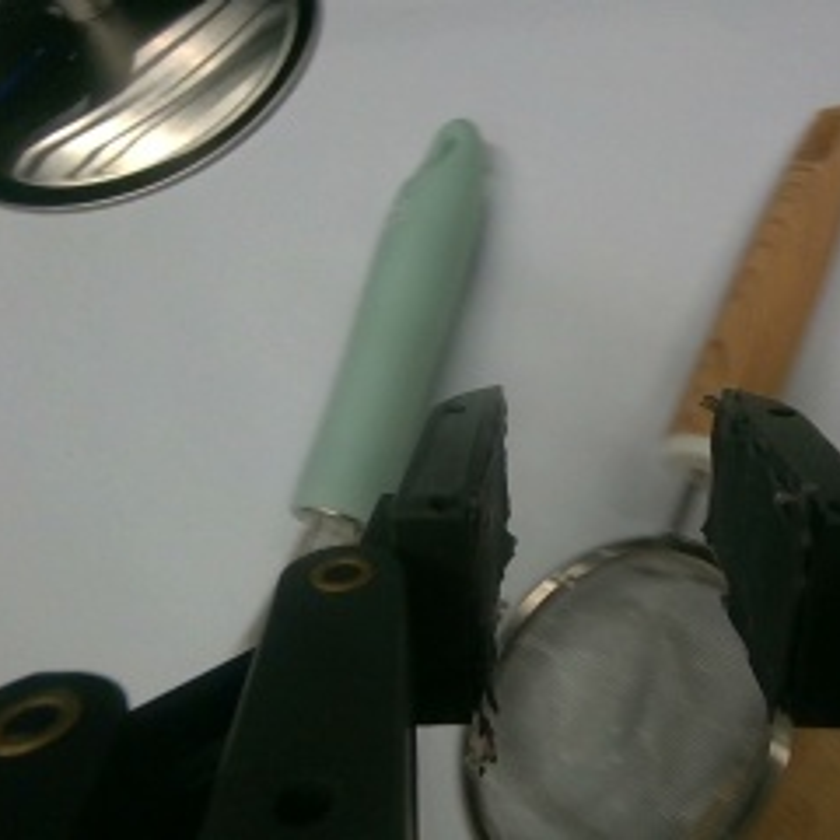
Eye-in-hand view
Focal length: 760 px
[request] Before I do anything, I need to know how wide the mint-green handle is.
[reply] 2.5 cm
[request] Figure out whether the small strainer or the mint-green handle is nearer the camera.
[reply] the small strainer
